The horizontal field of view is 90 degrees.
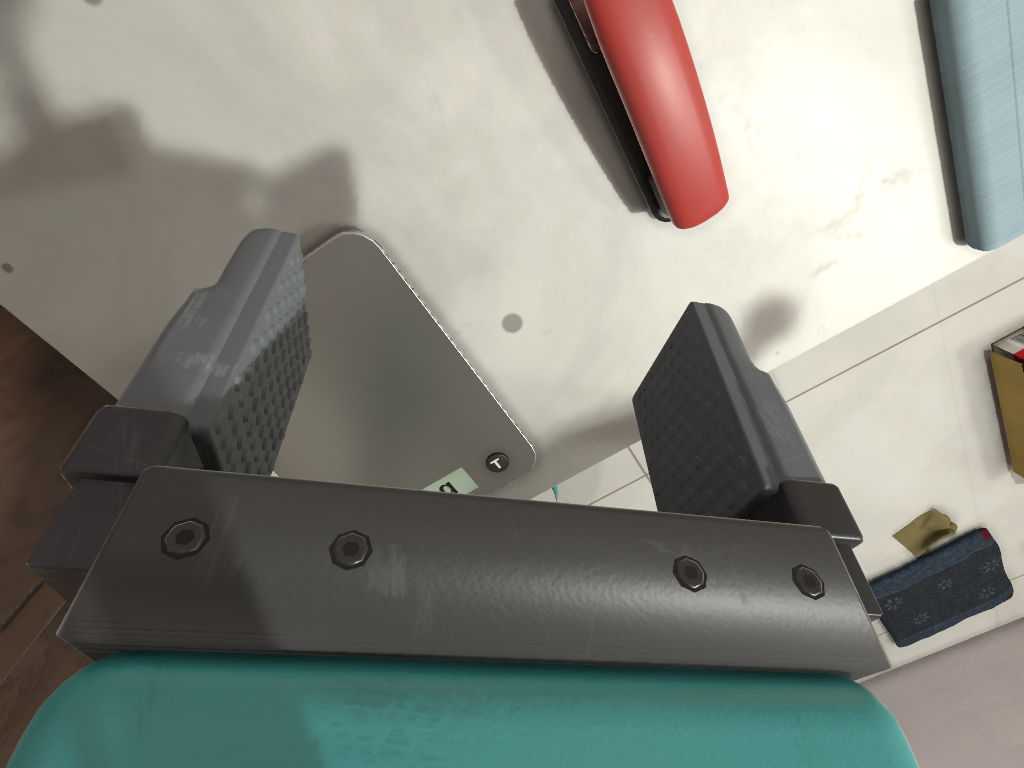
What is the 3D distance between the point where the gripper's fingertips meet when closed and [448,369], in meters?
0.225

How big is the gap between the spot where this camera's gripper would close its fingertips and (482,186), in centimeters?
21.3

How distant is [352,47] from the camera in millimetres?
275

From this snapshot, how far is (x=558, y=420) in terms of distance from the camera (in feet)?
1.320

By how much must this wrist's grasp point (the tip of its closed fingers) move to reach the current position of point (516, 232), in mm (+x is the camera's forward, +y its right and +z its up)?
(199, 8, 83)

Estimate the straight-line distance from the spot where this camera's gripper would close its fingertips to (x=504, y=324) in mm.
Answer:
230

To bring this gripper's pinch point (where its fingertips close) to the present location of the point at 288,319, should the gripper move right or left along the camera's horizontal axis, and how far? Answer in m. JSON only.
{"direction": "left", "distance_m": 0.041}

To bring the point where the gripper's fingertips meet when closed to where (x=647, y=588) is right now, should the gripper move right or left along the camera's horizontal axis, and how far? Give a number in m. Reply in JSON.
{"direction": "right", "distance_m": 0.022}

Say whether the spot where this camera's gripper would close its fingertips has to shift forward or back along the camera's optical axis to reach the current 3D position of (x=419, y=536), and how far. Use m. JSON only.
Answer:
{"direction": "back", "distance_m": 0.068}

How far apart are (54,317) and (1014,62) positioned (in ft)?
1.940

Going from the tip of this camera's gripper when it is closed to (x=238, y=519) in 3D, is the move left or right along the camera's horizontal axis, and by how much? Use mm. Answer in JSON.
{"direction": "left", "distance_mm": 27}

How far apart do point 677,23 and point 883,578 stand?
2.014 metres

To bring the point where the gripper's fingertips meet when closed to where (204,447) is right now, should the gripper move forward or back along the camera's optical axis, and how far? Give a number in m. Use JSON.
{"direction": "back", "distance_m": 0.053}

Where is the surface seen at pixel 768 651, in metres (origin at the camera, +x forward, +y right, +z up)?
(0.063, 0.031, -0.033)

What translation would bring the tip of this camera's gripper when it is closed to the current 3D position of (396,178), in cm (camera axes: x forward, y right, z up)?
(17.7, -6.4, 10.9)

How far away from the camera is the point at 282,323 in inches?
4.04

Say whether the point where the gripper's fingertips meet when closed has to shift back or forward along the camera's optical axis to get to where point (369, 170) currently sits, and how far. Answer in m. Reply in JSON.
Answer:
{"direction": "forward", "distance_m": 0.174}

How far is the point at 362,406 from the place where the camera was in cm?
36.0

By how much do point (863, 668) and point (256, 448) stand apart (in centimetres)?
10.0

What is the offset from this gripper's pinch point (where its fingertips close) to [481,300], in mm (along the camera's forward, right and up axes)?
(219, -16, 43)
